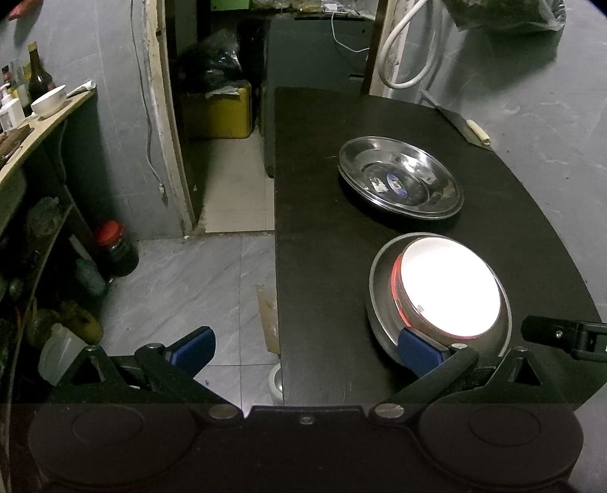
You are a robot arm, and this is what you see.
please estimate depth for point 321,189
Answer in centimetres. 33.6 centimetres
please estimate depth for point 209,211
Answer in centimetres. 136.1 centimetres
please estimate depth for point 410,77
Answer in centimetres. 74.8 centimetres
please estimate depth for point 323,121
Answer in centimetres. 45.8 centimetres
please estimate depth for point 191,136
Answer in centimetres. 170.4 centimetres
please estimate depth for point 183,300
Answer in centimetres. 106.0 centimetres
